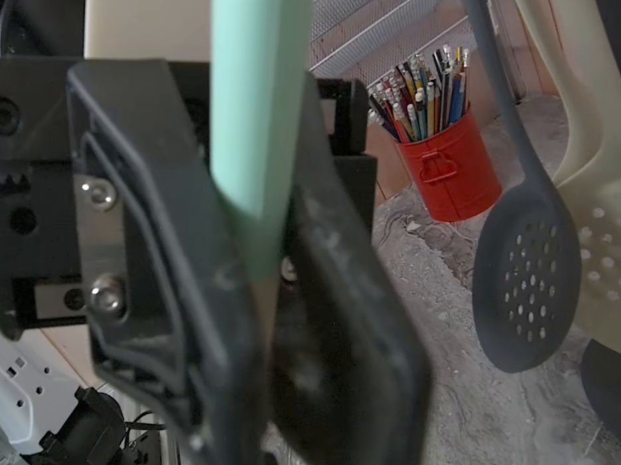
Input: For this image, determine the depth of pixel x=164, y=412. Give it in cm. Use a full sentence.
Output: The depth of pixel x=164, y=412 is 7.7 centimetres.
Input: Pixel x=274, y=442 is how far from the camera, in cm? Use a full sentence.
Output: Pixel x=274, y=442 is at a depth of 45.8 centimetres.
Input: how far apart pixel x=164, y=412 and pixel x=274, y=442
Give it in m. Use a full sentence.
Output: The 3D distance between pixel x=164, y=412 and pixel x=274, y=442 comes to 0.418 metres.
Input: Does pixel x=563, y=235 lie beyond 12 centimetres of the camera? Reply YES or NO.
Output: YES.
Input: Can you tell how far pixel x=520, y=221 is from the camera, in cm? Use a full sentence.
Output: Looking through the camera, pixel x=520, y=221 is about 28.9 centimetres away.
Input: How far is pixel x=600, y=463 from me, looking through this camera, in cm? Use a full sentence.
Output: The camera sees pixel x=600, y=463 at a depth of 32.9 centimetres.
